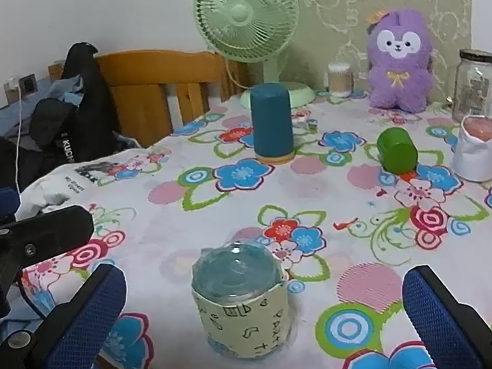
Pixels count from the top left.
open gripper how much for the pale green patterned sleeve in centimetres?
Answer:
6.1
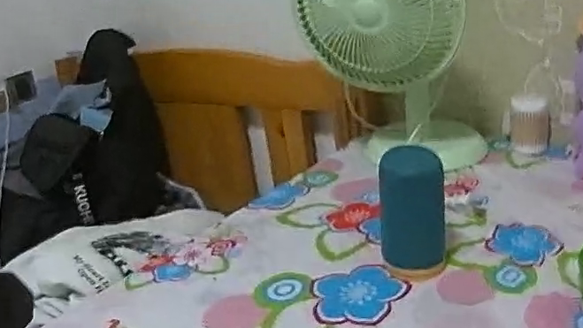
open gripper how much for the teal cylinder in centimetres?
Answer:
5.6
